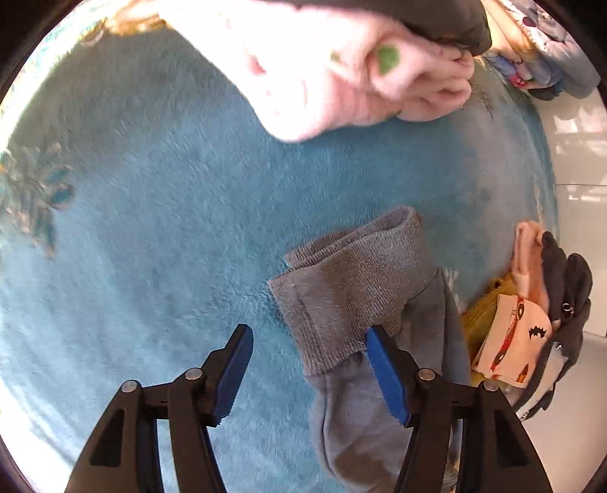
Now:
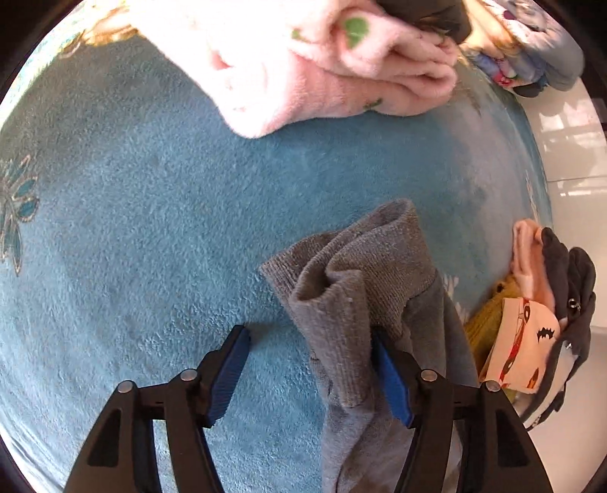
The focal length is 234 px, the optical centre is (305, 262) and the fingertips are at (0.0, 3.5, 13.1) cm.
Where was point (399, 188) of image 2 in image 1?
[410, 189]
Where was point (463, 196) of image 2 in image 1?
[469, 197]
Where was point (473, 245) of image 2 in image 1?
[475, 243]
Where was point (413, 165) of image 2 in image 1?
[424, 168]
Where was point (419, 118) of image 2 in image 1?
[435, 122]
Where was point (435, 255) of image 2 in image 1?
[438, 251]
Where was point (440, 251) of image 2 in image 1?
[443, 248]
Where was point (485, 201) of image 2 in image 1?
[490, 203]
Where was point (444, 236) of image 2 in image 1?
[448, 235]
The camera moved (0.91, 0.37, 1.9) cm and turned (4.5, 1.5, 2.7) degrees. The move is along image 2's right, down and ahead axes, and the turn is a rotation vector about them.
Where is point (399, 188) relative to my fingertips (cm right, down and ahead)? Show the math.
Same point in image 1: (410, 189)
Lens distortion: too large to triangulate
Estimated depth ≈ 13.8 cm
Right of the camera ≈ 6.1 cm
Down from the camera ≈ -4.8 cm
From the fingertips = (right, down, depth) − fingertips = (6.1, -4.8, 13.8) − (0.0, 3.5, 13.1) = (6.1, -8.3, 0.7) cm
Is that point where the fingertips would close? no
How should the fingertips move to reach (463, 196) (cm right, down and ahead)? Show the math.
Same point in image 1: (469, 197)
Lens distortion: too large to triangulate
Estimated depth ≈ 17.1 cm
Right of the camera ≈ 14.3 cm
Down from the camera ≈ -6.1 cm
From the fingertips = (right, down, depth) − fingertips = (14.3, -6.1, 17.1) − (0.0, 3.5, 13.1) = (14.3, -9.6, 4.0) cm
Is that point where the fingertips would close? no
